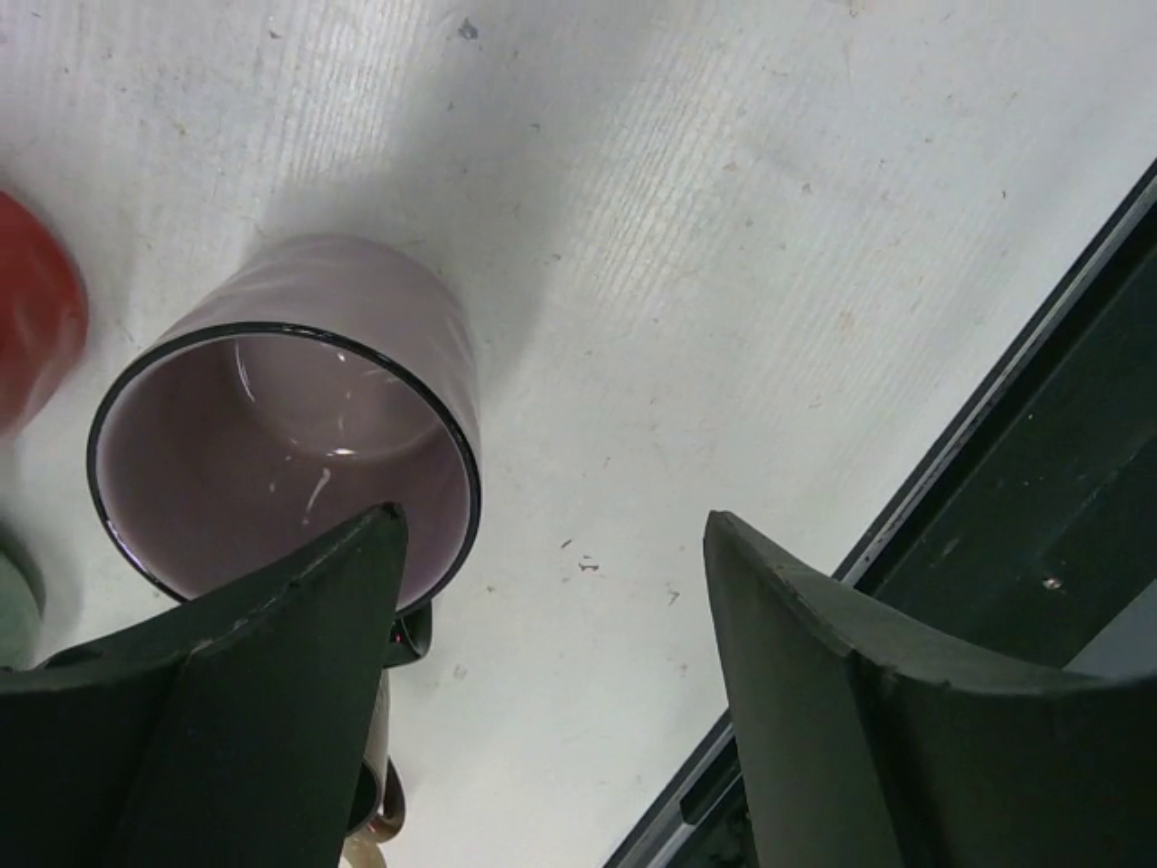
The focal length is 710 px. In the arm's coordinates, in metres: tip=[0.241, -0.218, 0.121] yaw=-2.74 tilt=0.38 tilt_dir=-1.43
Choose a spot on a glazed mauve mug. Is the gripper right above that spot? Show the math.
Glazed mauve mug: at (308, 398)
Spot straight below the gripper: (532, 335)
Error right in the image ≈ -0.076 m
Error up in the image ≈ -0.018 m
Image right, in the arm's axes = (cos(yaw), sin(yaw)) = (cos(-2.74), sin(-2.74)) = (-0.920, -0.391)
Image up, in the arm's axes = (-sin(yaw), cos(yaw)) = (0.391, -0.920)
Move = error right * image right + error up * image up = -0.076 * (-0.920, -0.391) + (-0.018) * (0.391, -0.920) = (0.063, 0.046) m
Target = tip + move = (0.241, -0.218) + (0.063, 0.046) = (0.304, -0.172) m
Distance to move = sqrt(0.063^2 + 0.046^2) = 0.078 m
Lined up (within 0.02 m)? 0.078 >= 0.02, so no
